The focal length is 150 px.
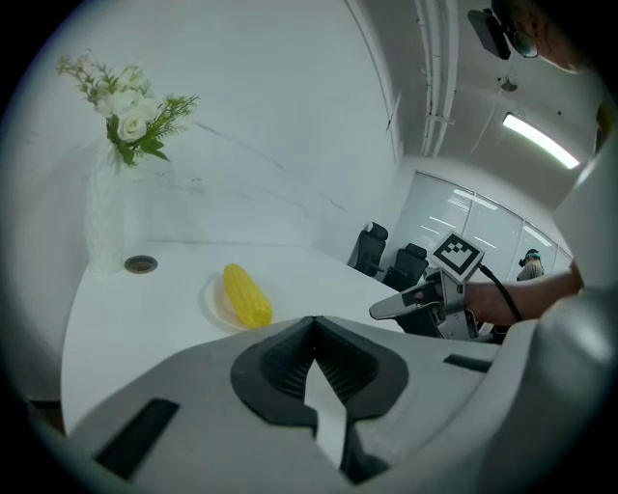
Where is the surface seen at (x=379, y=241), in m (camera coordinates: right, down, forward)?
(0.896, -0.060, 1.793)

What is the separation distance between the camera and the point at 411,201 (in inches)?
83.72

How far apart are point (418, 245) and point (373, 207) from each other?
3.888 feet

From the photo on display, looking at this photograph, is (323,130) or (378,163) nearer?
(323,130)

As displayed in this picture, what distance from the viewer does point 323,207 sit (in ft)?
2.758

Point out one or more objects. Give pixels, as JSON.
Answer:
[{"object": "small round disc", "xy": [141, 263]}]

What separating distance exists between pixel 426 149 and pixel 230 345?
3.103m

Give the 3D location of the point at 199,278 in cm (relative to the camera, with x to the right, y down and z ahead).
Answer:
(-22.5, 6.5, 25.0)

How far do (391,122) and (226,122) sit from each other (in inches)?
67.85

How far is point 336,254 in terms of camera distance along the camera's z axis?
1305 mm

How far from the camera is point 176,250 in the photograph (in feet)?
0.956

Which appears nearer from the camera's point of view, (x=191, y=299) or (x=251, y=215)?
(x=191, y=299)

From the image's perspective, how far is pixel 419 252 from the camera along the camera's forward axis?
197.0cm

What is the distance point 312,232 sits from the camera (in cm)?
84.8

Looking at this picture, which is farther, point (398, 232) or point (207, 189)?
point (398, 232)

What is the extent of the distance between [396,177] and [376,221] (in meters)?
0.997

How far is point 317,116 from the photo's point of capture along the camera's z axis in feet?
1.651

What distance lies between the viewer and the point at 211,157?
313 millimetres
